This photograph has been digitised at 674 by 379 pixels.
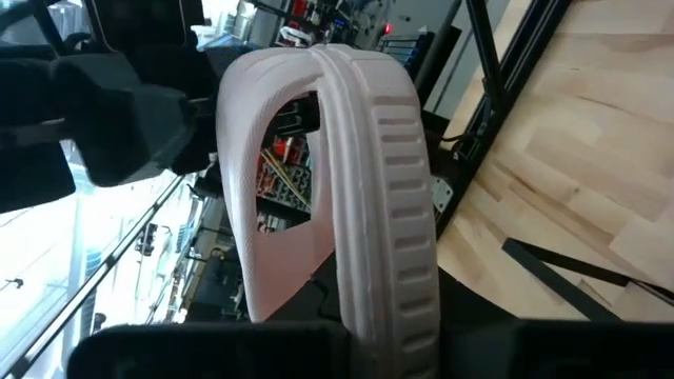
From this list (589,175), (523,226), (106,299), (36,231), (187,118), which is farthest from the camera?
(106,299)

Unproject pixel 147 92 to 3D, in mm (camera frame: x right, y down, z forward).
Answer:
(-71, -37, 125)

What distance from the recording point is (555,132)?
0.47 metres

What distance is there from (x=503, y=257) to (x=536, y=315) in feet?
0.32

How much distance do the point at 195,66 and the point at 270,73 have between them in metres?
0.12

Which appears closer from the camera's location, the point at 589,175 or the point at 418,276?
the point at 418,276

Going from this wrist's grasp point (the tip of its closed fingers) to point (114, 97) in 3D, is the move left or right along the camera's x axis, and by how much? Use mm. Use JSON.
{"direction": "left", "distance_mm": 101}

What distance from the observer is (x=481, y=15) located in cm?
49.9

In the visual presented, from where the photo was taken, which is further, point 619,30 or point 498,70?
point 498,70

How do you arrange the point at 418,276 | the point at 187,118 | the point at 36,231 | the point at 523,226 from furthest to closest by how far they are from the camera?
the point at 36,231 > the point at 523,226 > the point at 187,118 > the point at 418,276

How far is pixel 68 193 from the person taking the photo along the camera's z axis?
16.6cm

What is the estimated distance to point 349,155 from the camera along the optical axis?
66 mm

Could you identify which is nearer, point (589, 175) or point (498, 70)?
point (589, 175)

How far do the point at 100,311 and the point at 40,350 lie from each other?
154.1 centimetres

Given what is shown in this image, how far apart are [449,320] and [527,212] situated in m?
0.49

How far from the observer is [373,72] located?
76 mm

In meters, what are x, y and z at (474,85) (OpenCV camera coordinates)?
(0.269, -0.214, 0.679)

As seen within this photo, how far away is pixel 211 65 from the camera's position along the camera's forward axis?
191 millimetres

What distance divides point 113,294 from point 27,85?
4.40 meters

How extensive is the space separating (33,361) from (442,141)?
2870mm

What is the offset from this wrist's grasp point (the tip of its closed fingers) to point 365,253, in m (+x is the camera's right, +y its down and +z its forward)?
(-0.005, -0.008, -0.047)

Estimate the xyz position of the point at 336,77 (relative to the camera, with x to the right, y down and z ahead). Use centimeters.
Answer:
(-0.1, -2.5, 7.5)

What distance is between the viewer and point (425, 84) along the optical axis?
2.668 ft

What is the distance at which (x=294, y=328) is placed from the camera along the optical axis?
0.114ft

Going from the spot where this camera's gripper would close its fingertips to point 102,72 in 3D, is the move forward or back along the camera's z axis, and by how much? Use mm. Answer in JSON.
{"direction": "forward", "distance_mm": 32}

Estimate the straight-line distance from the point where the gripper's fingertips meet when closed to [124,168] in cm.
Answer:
11.5

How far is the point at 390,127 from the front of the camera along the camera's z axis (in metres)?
0.07
